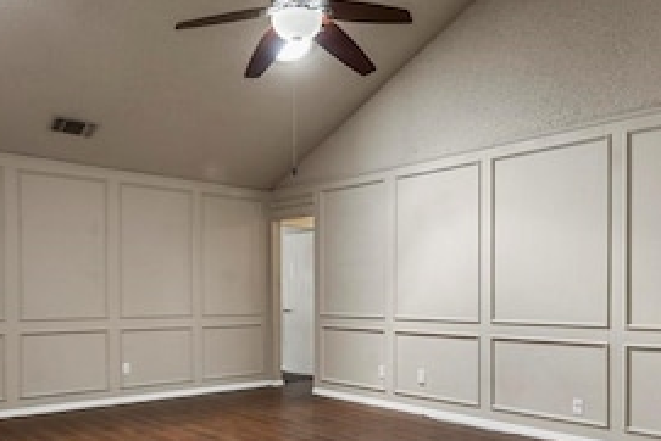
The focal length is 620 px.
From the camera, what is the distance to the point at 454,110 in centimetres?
548

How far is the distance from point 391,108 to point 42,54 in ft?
9.76

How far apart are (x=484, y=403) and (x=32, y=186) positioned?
14.6ft

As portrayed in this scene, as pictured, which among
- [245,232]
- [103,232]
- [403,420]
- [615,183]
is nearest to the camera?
[615,183]

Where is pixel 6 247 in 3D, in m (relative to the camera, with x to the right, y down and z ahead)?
(-2.88, 0.28, 5.61)

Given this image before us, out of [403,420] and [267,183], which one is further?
[267,183]

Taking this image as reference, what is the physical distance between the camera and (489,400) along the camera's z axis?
4.94 m

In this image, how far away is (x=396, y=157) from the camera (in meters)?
5.96

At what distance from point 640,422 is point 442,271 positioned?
6.57 feet

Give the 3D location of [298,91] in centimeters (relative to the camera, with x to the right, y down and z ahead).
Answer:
(-28, -114, 591)

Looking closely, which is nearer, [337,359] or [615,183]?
[615,183]

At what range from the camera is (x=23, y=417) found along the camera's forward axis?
5.43m

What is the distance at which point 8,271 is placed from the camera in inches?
221

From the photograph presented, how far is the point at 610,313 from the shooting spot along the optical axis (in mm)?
4277

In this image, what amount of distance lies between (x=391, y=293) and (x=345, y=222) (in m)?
0.97

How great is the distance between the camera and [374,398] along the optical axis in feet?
19.6

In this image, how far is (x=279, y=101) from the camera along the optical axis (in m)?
5.97

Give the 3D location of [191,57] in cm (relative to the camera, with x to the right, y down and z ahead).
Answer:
(-110, -125, 516)

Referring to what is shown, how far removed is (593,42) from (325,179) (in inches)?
118

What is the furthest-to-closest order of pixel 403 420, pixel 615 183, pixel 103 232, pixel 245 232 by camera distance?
1. pixel 245 232
2. pixel 103 232
3. pixel 403 420
4. pixel 615 183

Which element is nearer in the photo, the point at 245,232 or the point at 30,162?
the point at 30,162

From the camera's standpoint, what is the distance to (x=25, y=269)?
5.71 metres

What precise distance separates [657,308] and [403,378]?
239 cm
